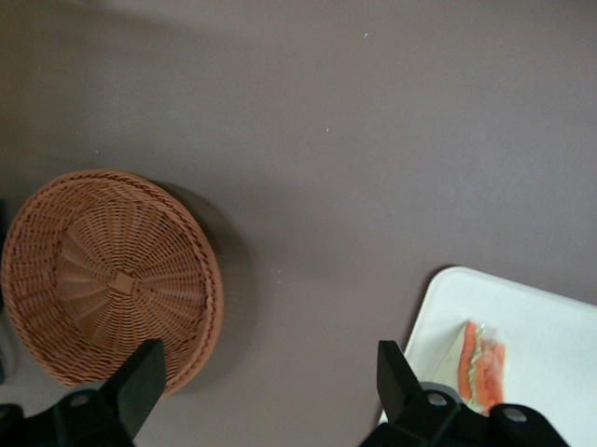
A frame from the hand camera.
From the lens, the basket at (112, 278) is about 47.0 cm away.
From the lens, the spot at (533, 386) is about 43.4 cm away.
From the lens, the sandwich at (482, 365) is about 38.5 cm away.
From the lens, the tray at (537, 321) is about 42.2 cm away.
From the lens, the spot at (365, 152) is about 42.3 cm away.
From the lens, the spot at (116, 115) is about 45.8 cm away.
